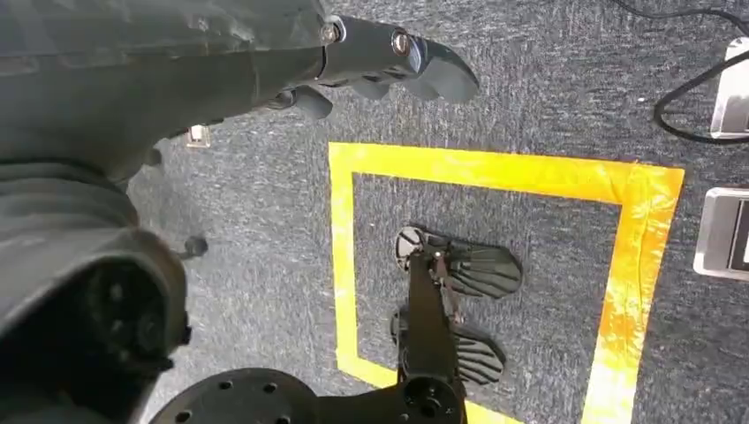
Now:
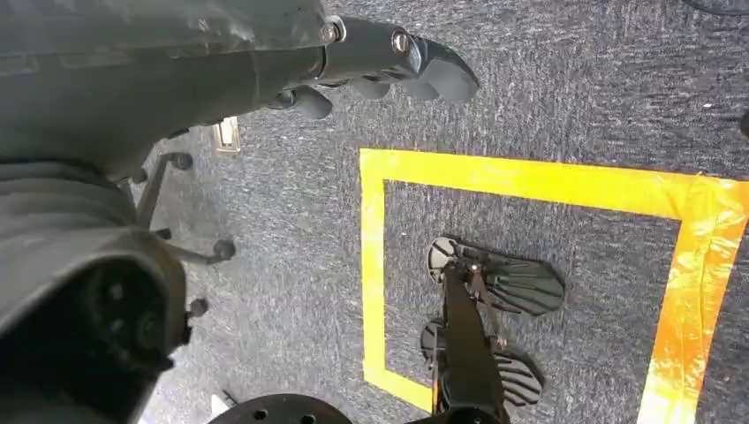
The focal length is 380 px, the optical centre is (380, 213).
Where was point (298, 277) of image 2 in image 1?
[271, 271]
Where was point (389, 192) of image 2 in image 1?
[358, 184]
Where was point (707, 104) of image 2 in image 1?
[640, 98]
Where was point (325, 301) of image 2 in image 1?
[298, 293]
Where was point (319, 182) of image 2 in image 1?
[289, 176]
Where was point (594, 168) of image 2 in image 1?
[546, 158]
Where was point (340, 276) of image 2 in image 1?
[312, 267]
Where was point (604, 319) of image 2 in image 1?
[557, 299]
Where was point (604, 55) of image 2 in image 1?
[552, 52]
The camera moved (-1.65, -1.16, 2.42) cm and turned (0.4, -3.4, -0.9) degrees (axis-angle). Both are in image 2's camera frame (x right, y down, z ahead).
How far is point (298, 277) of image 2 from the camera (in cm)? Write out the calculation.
Same point in image 1: (271, 271)
Lens distortion: small
Corrected for the turn = (271, 271) rotated by (-0.4, 3.4, 0.9) degrees = (294, 271)
Shift in y = 271 − 277 = -6 px, too small to triangulate
Depth ≈ 90.3 cm
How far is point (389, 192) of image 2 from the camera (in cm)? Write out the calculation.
Same point in image 1: (358, 184)
Lens distortion: small
Corrected for the turn = (358, 184) rotated by (-0.4, 3.4, 0.9) degrees = (381, 187)
Shift in x = 381 − 389 = -8 px, too small to triangulate
Depth ≈ 69.6 cm
